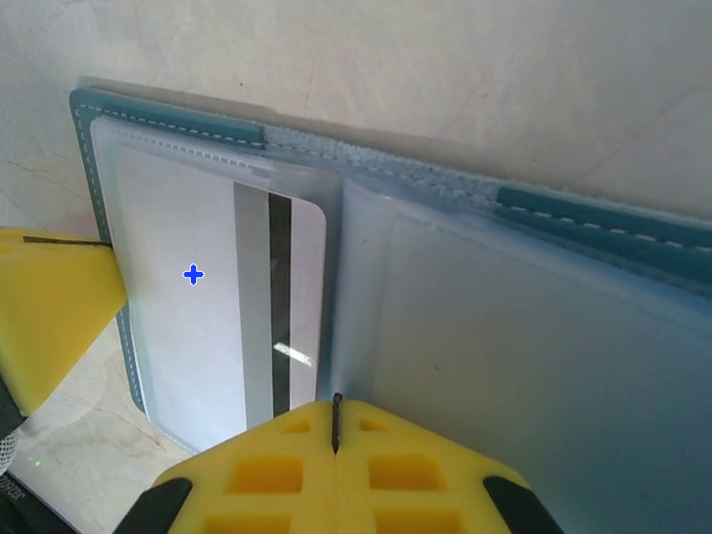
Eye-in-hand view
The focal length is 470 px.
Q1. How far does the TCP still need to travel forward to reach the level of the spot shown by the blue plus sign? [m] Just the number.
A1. 0.025

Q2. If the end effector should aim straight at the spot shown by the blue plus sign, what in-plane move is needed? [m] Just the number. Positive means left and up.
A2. +0.032, +0.021

